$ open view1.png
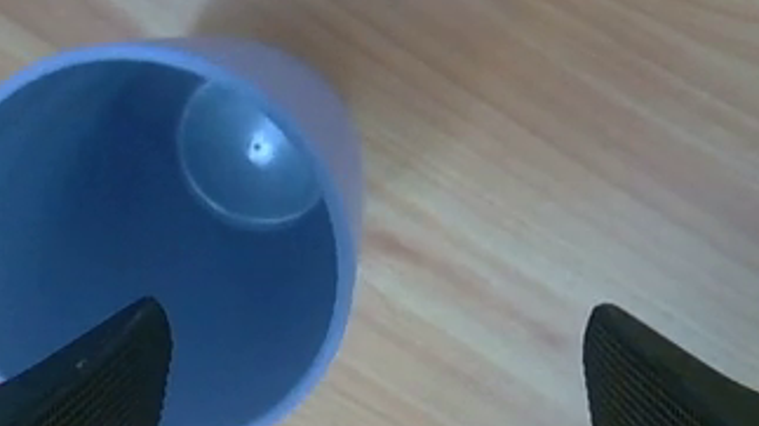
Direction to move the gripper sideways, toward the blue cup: left.
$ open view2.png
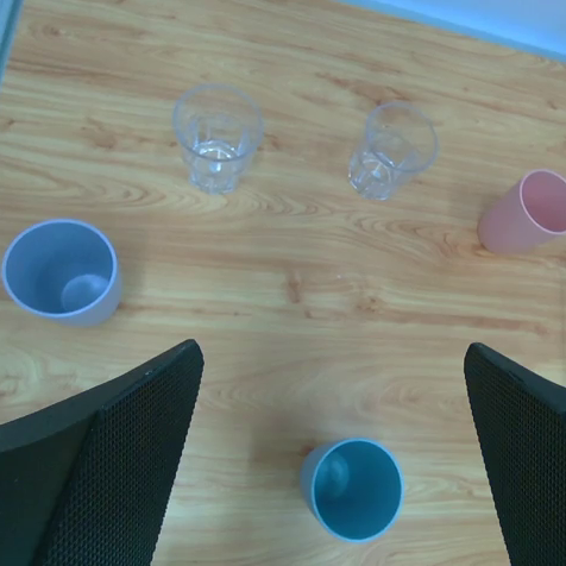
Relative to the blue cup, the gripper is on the right.
